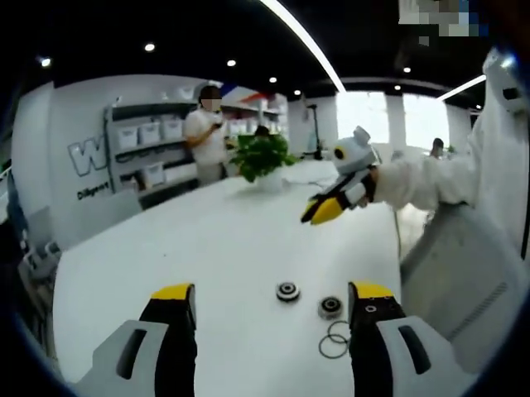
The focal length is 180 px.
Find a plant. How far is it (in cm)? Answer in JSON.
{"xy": [260, 155], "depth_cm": 83.6}
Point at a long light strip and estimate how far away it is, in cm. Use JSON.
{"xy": [320, 59], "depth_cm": 230.6}
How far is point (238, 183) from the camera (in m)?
1.233
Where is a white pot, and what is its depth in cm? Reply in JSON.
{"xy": [271, 184], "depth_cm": 91.9}
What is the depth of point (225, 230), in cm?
57.0
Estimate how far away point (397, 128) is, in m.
3.694
